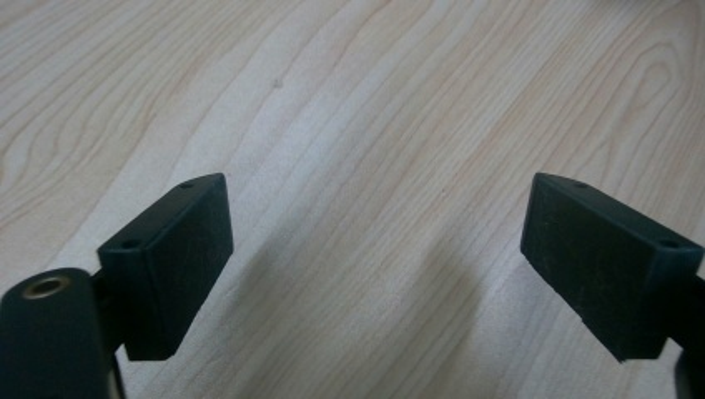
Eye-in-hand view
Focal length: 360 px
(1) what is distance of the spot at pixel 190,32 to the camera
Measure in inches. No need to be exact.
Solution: 6 in
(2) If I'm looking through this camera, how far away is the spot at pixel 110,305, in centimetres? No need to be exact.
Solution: 6 cm
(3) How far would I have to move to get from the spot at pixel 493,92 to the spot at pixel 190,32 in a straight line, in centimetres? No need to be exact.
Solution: 12 cm
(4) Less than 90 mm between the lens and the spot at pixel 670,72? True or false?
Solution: False
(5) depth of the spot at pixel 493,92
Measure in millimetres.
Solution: 145 mm
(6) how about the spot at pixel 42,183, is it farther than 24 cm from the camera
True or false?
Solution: False
